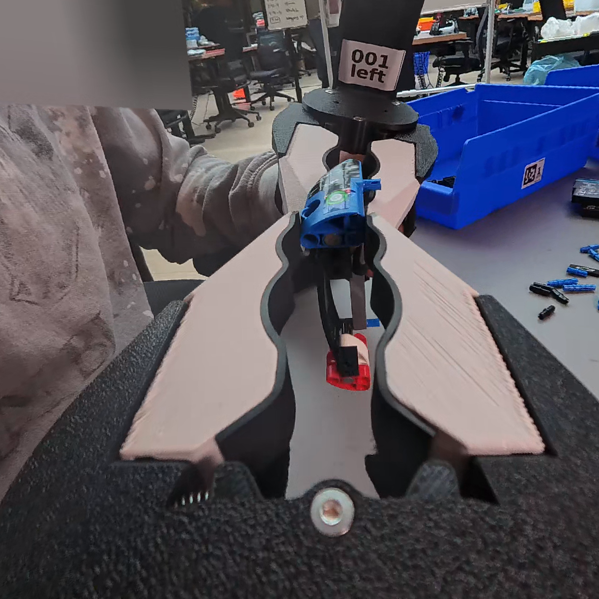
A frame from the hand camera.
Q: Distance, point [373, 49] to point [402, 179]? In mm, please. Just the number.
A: 100
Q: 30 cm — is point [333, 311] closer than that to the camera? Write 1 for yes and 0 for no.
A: 1
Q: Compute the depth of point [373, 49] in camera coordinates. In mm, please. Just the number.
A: 220
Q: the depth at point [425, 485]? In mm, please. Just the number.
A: 59
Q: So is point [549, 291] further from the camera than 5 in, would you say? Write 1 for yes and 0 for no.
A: 1
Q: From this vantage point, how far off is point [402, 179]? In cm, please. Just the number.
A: 18.2
